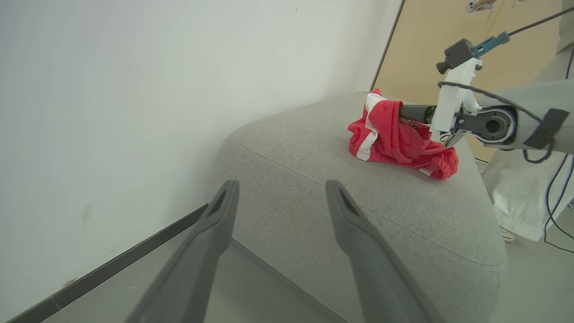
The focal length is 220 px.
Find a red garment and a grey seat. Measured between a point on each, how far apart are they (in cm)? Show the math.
Red garment: pixel (391, 140), depth ≈ 33.2 cm
Grey seat: pixel (284, 154), depth ≈ 39.1 cm
Offset across the image ≈ 16.5 cm
Depth offset = 39.1 − 33.2 = 5.9 cm
Total distance = √(offset across the image² + depth offset²) = √(16.5² + 5.9²) = 17.5 cm
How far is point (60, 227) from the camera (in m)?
0.34
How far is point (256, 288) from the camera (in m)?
0.50
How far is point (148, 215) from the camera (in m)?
0.48
